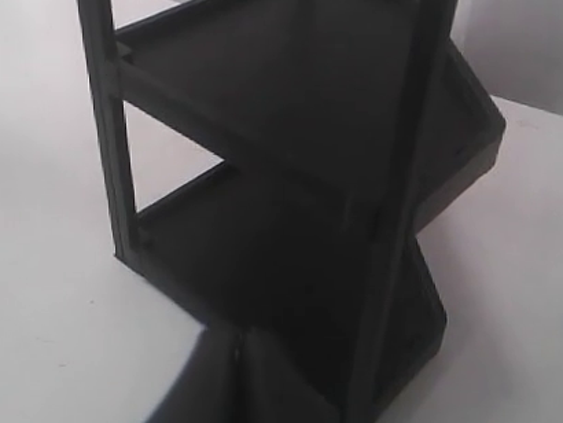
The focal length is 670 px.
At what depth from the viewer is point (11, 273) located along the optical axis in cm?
50.8

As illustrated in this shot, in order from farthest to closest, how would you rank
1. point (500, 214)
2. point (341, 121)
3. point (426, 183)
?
1. point (500, 214)
2. point (341, 121)
3. point (426, 183)

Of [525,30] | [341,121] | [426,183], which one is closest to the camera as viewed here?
[426,183]

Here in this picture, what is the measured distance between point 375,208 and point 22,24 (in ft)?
2.240

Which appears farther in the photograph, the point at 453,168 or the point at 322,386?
the point at 322,386

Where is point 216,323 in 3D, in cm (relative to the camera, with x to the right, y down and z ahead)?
(-4.5, 7.7, 46.4)

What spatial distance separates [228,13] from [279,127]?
14.6 cm

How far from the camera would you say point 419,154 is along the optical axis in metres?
0.281

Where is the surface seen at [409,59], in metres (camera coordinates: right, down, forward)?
(0.048, -0.057, 0.255)

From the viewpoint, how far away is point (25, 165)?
61.0 cm

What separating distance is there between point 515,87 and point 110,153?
553 millimetres

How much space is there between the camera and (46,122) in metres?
0.663

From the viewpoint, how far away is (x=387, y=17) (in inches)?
18.26

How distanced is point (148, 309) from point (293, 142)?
19.9 centimetres

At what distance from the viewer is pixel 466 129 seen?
35.5cm

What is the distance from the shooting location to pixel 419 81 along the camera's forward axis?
0.847 feet

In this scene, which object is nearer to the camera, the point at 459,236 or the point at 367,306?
the point at 367,306

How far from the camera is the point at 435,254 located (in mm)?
532

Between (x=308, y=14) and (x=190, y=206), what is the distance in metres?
0.181

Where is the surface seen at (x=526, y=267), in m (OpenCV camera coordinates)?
(0.183, 0.041, 0.524)

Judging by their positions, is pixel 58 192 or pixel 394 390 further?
pixel 58 192

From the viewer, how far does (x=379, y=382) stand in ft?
1.367

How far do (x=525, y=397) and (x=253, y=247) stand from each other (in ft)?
0.685
